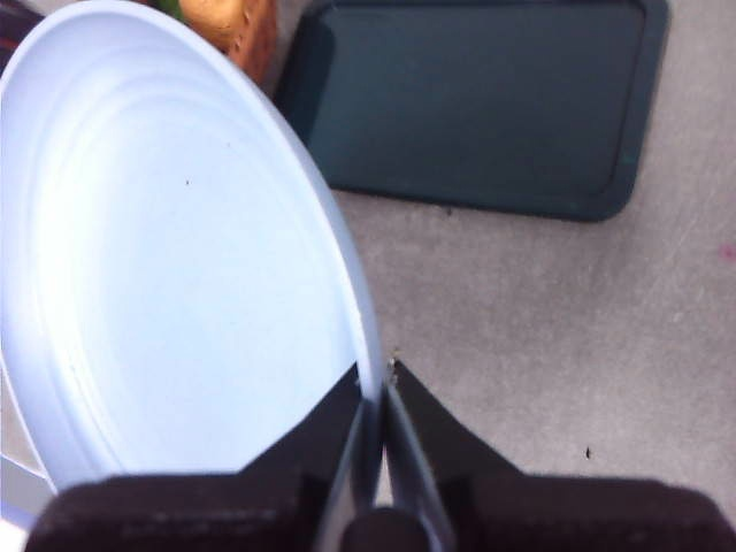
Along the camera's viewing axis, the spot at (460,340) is 321 mm out.
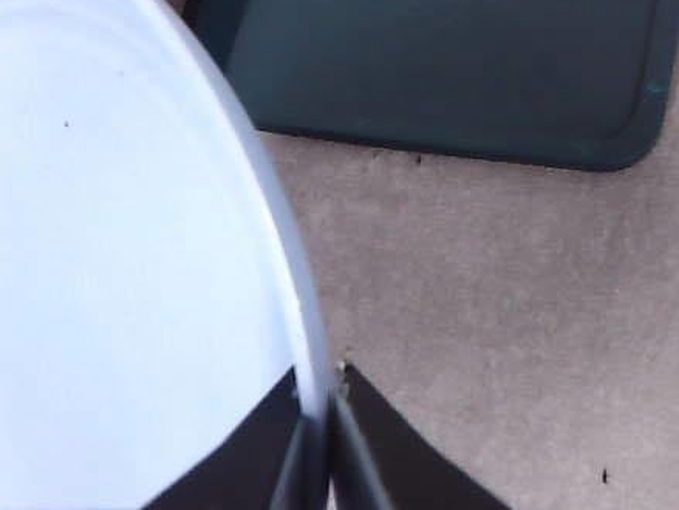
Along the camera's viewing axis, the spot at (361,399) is 112 mm out.
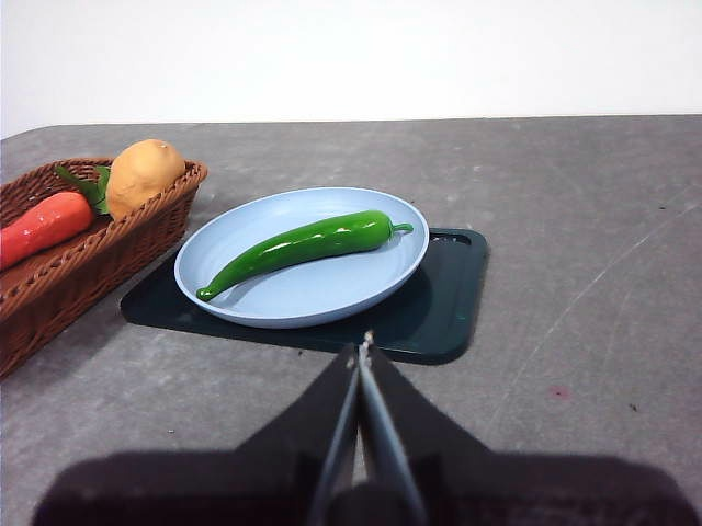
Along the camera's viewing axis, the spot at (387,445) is 89 mm out.
